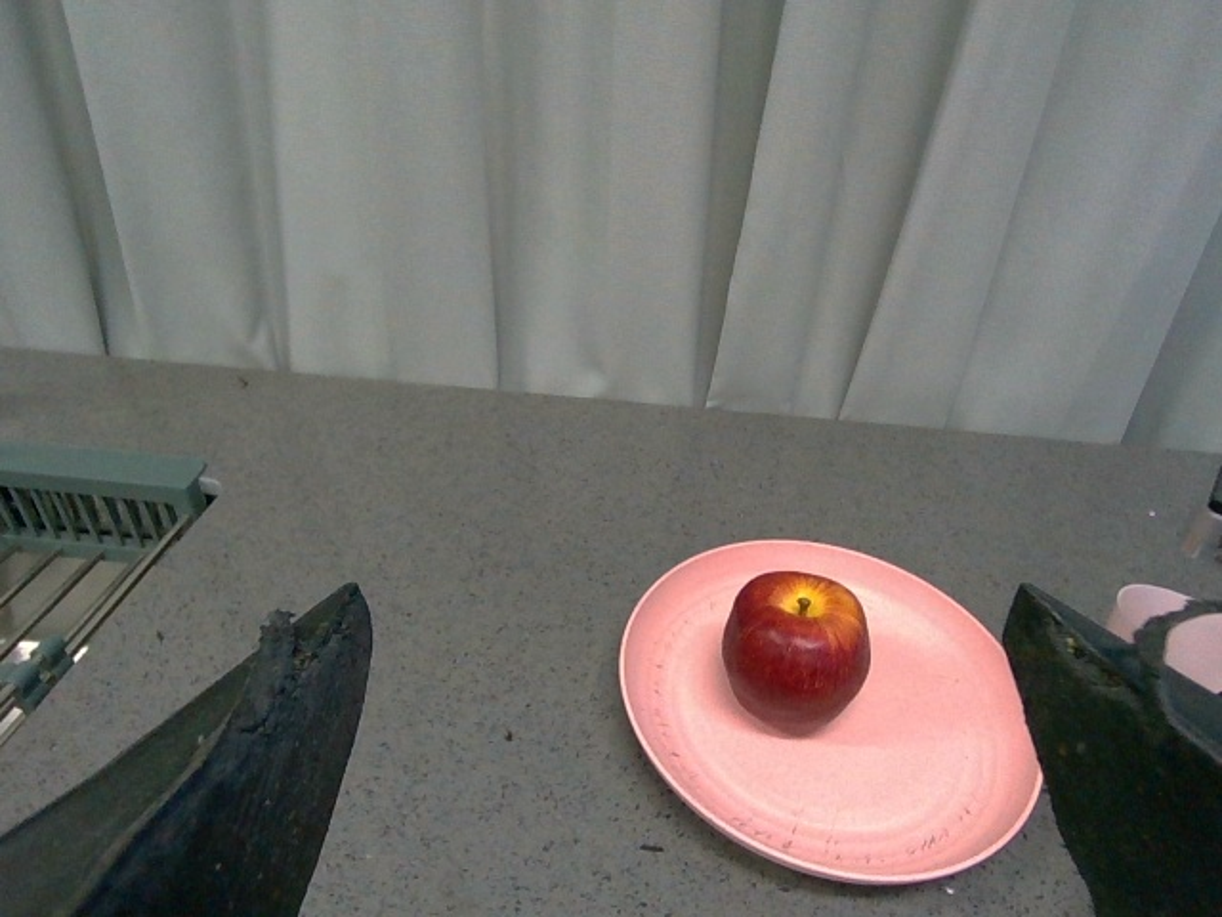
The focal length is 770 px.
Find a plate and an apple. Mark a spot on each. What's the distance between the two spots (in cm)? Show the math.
Plate: at (919, 782), depth ≈ 39.3 cm
Apple: at (795, 639), depth ≈ 37.7 cm
Gap in the image plane ≈ 10.4 cm
Depth gap = 39.3 − 37.7 = 1.6 cm
Distance = √(gap in the image plane² + depth gap²) = √(10.4² + 1.6²) = 10.5 cm
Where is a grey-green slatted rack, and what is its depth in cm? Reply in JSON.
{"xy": [90, 516], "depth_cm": 62.4}
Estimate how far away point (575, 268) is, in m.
0.677
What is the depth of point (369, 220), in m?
0.667
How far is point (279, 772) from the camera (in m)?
0.076
